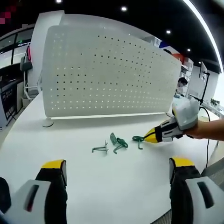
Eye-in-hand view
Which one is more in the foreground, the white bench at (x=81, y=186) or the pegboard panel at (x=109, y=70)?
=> the white bench
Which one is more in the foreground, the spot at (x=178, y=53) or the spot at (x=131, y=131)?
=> the spot at (x=131, y=131)
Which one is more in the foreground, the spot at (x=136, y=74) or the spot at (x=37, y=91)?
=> the spot at (x=136, y=74)
